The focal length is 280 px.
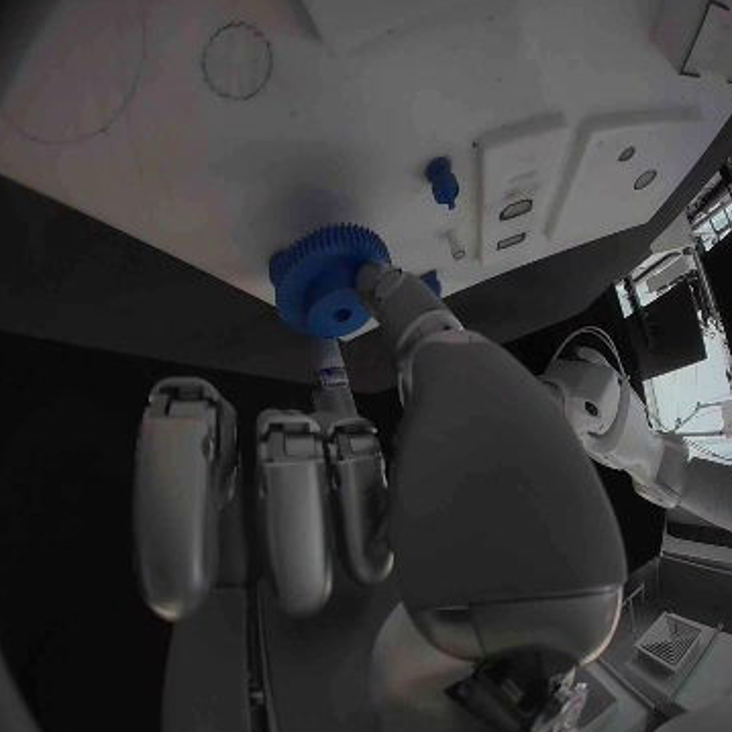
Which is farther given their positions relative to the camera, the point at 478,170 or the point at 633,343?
the point at 633,343

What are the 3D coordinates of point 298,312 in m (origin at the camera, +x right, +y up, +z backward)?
(-0.042, 0.026, -0.167)

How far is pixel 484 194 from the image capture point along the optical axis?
5.45 inches

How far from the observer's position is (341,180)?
4.84 inches

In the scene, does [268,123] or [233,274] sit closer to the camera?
[268,123]

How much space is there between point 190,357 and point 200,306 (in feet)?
0.28

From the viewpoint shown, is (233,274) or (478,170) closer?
(478,170)

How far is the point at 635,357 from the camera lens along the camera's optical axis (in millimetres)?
969

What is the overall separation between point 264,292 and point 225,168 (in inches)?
3.72

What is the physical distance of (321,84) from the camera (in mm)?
79

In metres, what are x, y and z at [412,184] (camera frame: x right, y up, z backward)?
(0.024, 0.079, -0.135)

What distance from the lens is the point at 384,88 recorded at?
86 mm

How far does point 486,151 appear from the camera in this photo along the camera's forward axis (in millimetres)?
112

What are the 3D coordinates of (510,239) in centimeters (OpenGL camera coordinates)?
(11.0, 8.0, -18.4)

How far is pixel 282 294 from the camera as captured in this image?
153 millimetres

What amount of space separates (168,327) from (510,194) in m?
0.25

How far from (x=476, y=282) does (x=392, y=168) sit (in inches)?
6.91

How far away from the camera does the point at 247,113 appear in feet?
0.27

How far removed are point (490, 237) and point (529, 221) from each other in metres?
0.03

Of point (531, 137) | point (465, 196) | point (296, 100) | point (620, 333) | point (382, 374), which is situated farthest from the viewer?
point (620, 333)

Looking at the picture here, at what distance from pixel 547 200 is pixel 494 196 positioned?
1.84 inches

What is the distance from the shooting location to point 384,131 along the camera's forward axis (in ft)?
0.34

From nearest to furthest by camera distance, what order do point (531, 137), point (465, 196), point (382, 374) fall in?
point (531, 137) → point (465, 196) → point (382, 374)
